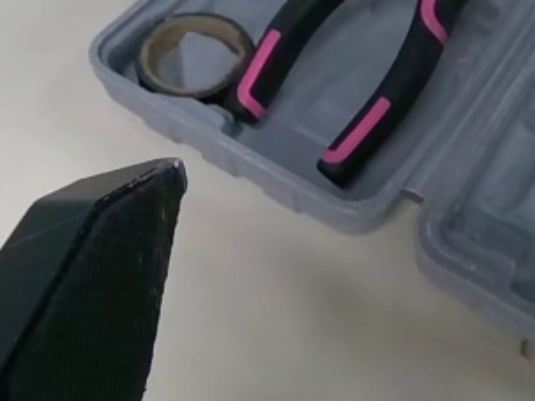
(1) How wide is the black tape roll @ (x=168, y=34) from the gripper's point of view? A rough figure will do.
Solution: Maybe 4cm.
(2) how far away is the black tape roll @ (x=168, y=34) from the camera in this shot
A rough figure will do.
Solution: The depth is 25cm.
